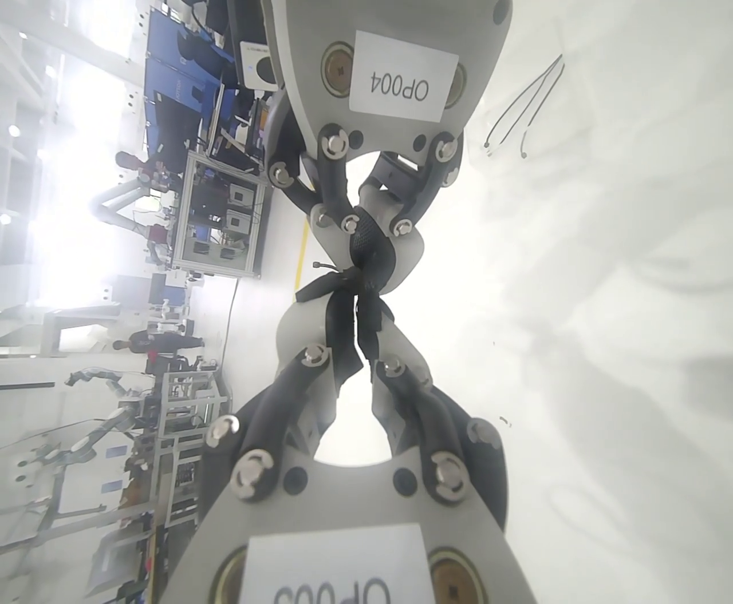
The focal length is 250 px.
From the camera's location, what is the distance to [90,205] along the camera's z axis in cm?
266.7

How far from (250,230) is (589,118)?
3325 millimetres

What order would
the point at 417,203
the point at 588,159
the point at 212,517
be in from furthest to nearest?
the point at 588,159 → the point at 417,203 → the point at 212,517

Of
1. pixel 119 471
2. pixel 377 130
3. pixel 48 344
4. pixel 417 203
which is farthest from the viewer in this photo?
pixel 48 344

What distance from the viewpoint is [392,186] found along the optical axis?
0.12 meters

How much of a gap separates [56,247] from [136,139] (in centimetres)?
254.0

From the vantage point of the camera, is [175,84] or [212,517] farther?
[175,84]

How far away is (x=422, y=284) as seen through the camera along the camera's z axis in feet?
1.19

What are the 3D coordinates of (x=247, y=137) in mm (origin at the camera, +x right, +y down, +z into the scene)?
(-1111, -1720, 2706)

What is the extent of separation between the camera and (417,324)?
0.36m

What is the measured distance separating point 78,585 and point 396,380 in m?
6.19

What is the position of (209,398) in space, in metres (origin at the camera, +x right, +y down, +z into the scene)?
(-1.934, 1.342, 3.464)

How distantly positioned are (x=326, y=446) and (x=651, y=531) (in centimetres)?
44.1

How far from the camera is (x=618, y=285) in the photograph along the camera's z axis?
0.20m

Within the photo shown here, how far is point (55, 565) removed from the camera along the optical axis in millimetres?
3243

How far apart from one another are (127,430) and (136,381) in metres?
0.78

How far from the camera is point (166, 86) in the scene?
339.4 centimetres

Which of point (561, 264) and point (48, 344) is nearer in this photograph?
point (561, 264)

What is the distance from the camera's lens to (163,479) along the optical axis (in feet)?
10.22

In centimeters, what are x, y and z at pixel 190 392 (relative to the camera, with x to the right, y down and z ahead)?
(-235.8, 134.8, 371.7)

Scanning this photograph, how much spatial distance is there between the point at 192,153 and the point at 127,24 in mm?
3972

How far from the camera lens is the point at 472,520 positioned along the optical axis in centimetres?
5.5

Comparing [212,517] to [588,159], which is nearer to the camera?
[212,517]
